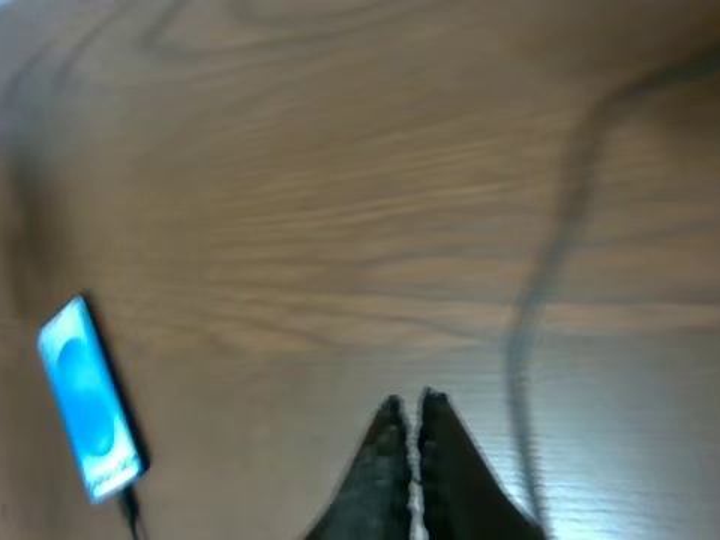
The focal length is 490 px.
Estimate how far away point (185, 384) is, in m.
0.362
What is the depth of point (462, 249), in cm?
27.3
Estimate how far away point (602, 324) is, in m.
0.243
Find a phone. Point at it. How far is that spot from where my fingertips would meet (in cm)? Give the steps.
Where the fingertips would meet: pixel (396, 446), depth ≈ 9.5 cm
Phone: pixel (110, 462), depth ≈ 38.5 cm
Forward = object depth - fingertip depth = 38.5 - 9.5 = 29.0 cm
Right of the fingertips ≈ -22.9 cm
Down from the fingertips ≈ 12.1 cm
Straight-line distance = √(forward² + right² + down²) = √(29.0² + (-22.9)² + 12.1²) = 38.9 cm
